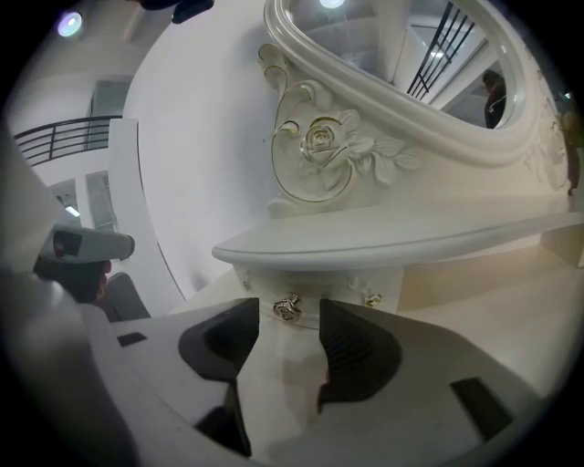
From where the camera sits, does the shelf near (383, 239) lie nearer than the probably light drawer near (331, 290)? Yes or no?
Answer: Yes
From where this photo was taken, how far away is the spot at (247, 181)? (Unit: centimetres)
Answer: Approximately 29 centimetres
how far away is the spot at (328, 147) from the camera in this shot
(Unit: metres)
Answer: Approximately 0.15 metres
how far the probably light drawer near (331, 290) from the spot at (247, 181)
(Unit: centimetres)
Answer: Approximately 28 centimetres
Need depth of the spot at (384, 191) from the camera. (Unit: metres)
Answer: Approximately 0.15 metres
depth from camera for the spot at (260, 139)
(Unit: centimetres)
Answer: Approximately 25 centimetres
